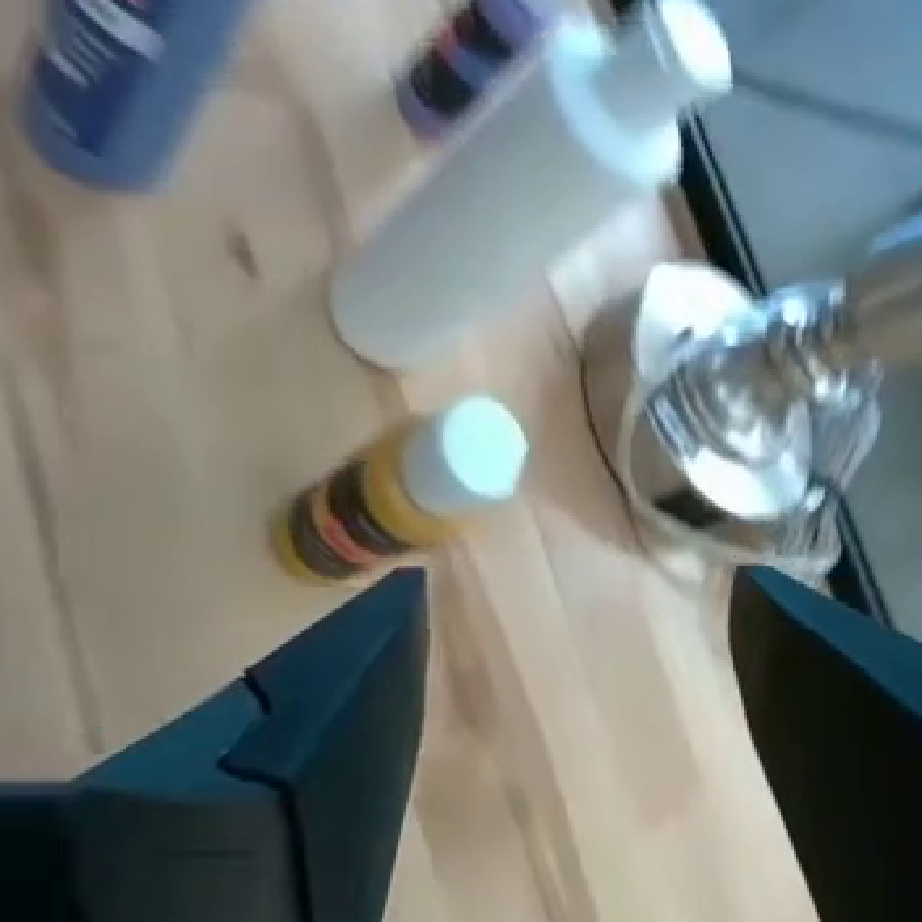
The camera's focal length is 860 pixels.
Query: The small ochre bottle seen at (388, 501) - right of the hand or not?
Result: No.
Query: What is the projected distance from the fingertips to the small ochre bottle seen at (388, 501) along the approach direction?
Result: 11.1 centimetres.
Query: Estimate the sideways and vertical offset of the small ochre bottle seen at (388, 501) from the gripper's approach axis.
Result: Left by 4.5 centimetres; down by 3.2 centimetres.
